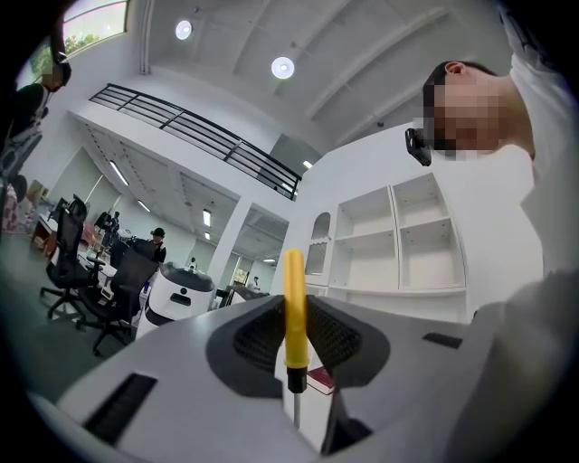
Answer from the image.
Input: Compare the depth of the spot at 231,248 and the spot at 386,297; which is closer to the camera?
Output: the spot at 386,297
Input: How far away does the spot at 334,247 sit from the point where this was shot? (Unit: metres)
Output: 0.90 meters
Input: Looking at this photo, is the spot at 277,121 or the spot at 319,181 farther from where the picture was taken?
Output: the spot at 277,121
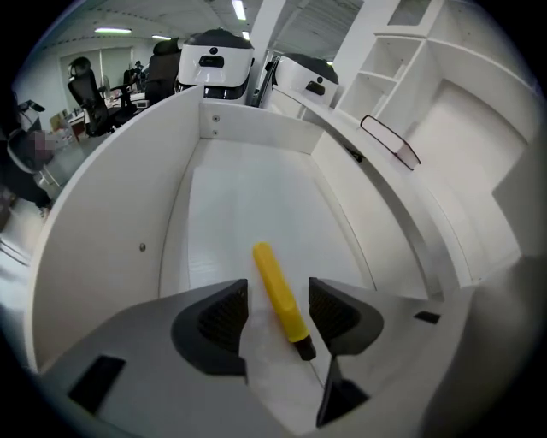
Input: Compare the depth of the yellow-handled screwdriver at pixel 276,287 and the spot at 386,215; which is closer to the camera?
Output: the yellow-handled screwdriver at pixel 276,287
Input: How far away does the spot at 217,244 sit from the point where this was shot? (Unit: metres)
Output: 0.14 meters
Input: Looking at this photo, is the spot at 297,282 or the spot at 273,117 farther from where the picture was taken?
Output: the spot at 273,117
